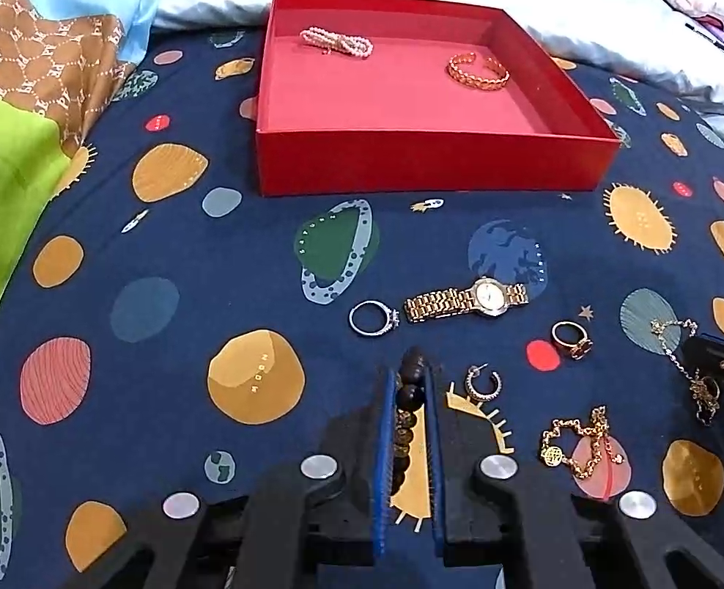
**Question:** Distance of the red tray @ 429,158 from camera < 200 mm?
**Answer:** No.

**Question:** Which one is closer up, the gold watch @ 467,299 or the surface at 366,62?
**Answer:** The gold watch @ 467,299.

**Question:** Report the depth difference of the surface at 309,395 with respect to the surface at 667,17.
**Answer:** Approx. -434 mm.

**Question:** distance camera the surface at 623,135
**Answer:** Approx. 358 mm.

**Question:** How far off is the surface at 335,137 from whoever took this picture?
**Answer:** Approx. 233 mm.

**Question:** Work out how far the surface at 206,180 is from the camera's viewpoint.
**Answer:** Approx. 270 mm.

